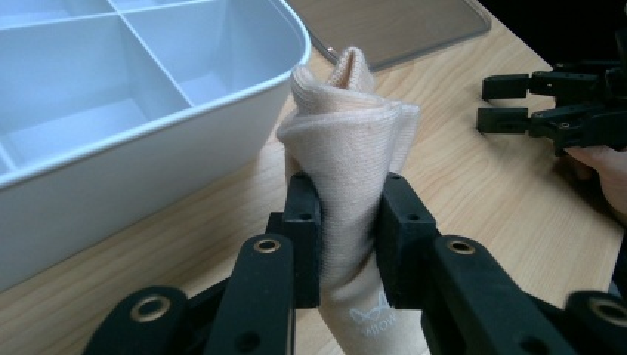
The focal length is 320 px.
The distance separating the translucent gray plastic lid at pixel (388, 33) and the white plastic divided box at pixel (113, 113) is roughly 26.8 centimetres.
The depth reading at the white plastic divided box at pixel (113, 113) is 17.8 centimetres.
